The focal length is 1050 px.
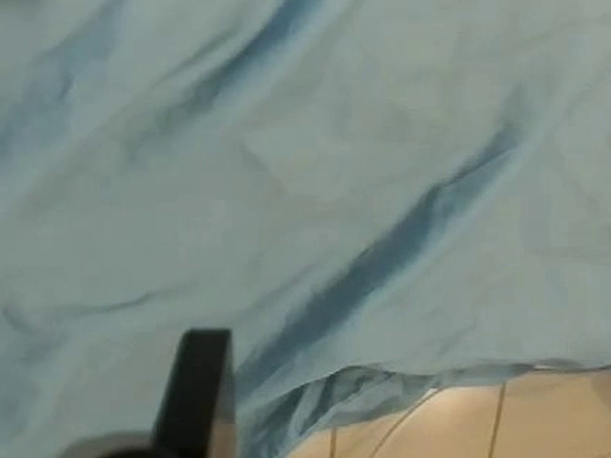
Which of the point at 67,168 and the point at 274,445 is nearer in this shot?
the point at 67,168

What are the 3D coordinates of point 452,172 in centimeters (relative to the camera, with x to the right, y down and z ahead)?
(6.7, -2.6, 47.4)

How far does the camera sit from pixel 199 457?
4.95 inches

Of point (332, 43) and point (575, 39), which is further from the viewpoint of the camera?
point (575, 39)

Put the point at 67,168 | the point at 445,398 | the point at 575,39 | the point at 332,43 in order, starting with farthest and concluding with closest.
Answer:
the point at 445,398 → the point at 575,39 → the point at 332,43 → the point at 67,168

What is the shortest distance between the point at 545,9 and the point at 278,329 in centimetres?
18.5

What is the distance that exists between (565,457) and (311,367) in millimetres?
232

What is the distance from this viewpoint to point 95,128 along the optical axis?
1.277 feet

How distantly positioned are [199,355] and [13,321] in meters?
0.280

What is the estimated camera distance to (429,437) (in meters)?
0.563

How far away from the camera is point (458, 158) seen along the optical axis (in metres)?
0.471

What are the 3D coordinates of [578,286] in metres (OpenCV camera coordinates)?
(0.139, 0.030, 0.531)

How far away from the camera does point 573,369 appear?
0.559 m

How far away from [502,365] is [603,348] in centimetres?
5.5

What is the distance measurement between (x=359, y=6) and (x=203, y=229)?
111 millimetres

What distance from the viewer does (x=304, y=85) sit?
0.426m

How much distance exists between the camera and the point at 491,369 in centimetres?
54.6

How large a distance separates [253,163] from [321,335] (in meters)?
0.091

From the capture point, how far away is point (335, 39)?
1.391 ft

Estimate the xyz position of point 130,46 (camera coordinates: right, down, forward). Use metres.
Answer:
(-0.063, -0.066, 0.383)

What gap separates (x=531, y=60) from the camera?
1.517 feet

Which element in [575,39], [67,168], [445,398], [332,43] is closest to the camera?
[67,168]

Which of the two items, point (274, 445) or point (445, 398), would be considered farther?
point (445, 398)
